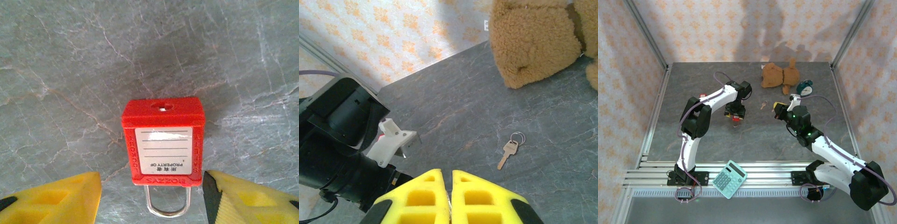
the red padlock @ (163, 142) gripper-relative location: right by 6 millimeters, then up by 20 millimeters, then forward by 4 millimeters
